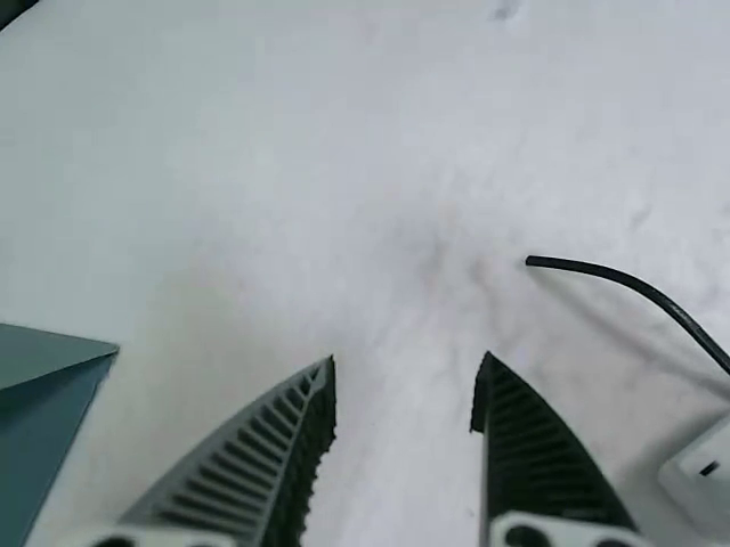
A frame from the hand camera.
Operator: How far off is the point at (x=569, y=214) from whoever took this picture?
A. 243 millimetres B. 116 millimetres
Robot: A
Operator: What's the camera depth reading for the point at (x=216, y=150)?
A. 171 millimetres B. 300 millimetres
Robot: B
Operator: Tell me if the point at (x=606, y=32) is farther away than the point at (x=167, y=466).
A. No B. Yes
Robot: B
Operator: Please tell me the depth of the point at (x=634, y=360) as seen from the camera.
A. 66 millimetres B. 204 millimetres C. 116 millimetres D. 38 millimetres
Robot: B
